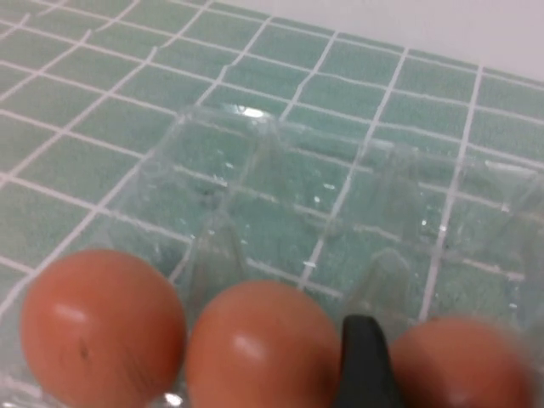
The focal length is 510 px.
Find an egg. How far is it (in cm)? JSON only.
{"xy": [103, 318], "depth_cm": 13.6}
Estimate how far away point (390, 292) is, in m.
0.20
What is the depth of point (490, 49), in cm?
32.8
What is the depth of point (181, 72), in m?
0.31
